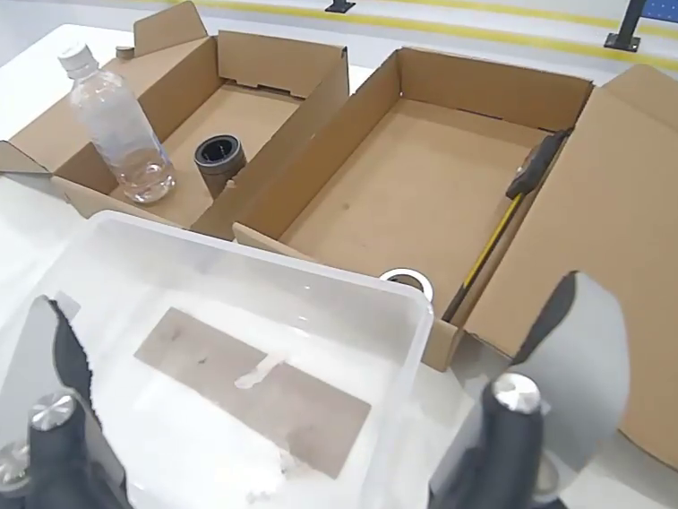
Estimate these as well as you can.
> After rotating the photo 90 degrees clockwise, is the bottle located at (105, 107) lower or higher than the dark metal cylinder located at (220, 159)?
higher
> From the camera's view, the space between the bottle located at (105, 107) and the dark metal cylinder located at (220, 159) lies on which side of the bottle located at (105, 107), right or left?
right
